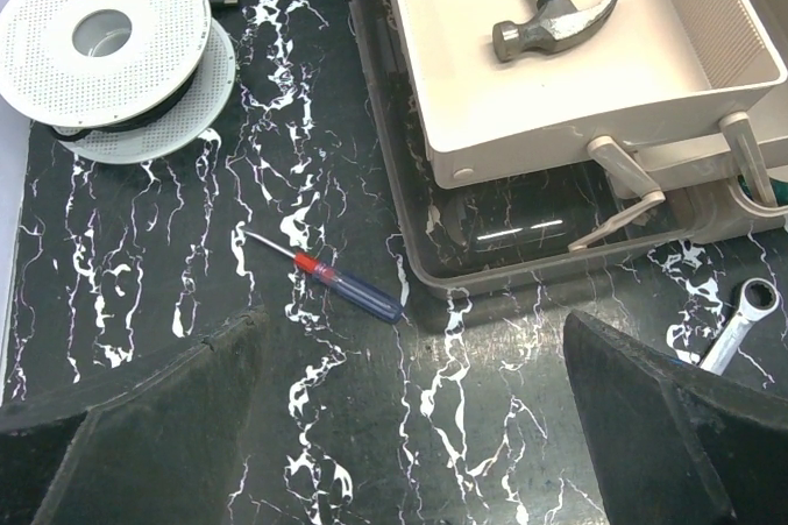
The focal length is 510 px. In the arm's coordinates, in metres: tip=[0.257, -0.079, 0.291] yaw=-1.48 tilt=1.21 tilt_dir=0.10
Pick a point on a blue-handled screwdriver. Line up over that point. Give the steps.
Blue-handled screwdriver: at (374, 300)
Going straight down, the gripper lands at: (421, 391)
Offset right in the image ~ -0.040 m
Offset up in the image ~ 0.073 m
Image right, in the arm's axes = (cos(yaw), sin(yaw)) = (cos(-1.48), sin(-1.48)) = (0.091, -0.996)
Image up, in the arm's axes = (-sin(yaw), cos(yaw)) = (0.996, 0.091)
Move = offset right * image right + offset up * image up = -0.040 * (0.091, -0.996) + 0.073 * (0.996, 0.091) = (0.069, 0.046) m
New position = tip + move = (0.257, -0.079) + (0.069, 0.046) = (0.326, -0.033) m
Distance to move = sqrt(0.069**2 + 0.046**2) = 0.083 m
Lined up before moving (within 0.02 m)? 0.083 >= 0.02, so no
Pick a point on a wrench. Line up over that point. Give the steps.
Wrench: at (758, 304)
Going straight down, the gripper lands at: (421, 391)
Offset right in the image ~ 0.289 m
Offset up in the image ~ 0.072 m
Image right, in the arm's axes = (cos(yaw), sin(yaw)) = (cos(-1.48), sin(-1.48)) = (0.091, -0.996)
Image up, in the arm's axes = (-sin(yaw), cos(yaw)) = (0.996, 0.091)
Move = offset right * image right + offset up * image up = 0.289 * (0.091, -0.996) + 0.072 * (0.996, 0.091) = (0.098, -0.281) m
New position = tip + move = (0.257, -0.079) + (0.098, -0.281) = (0.355, -0.360) m
Distance to move = sqrt(0.098**2 + (-0.281)**2) = 0.298 m
Lined up before moving (within 0.02 m)? 0.298 >= 0.02, so no
